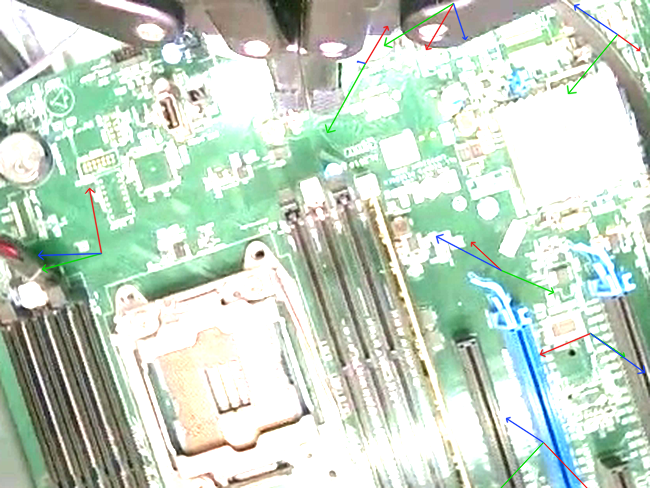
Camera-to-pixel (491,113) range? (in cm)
24.5 centimeters.
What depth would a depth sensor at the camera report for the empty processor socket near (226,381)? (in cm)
24.6 centimeters.
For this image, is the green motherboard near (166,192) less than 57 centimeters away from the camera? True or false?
True.
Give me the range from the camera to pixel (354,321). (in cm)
24.1 centimeters.
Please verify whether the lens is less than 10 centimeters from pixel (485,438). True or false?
False.
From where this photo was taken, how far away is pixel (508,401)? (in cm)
24.1 centimeters.
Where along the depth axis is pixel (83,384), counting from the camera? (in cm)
24.6 centimeters.
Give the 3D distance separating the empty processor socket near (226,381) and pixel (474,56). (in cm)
16.3 centimeters.
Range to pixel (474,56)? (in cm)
24.6 centimeters.
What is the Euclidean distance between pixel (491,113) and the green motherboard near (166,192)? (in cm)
13.4 centimeters.
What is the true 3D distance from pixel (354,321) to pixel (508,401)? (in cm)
7.0 centimeters.
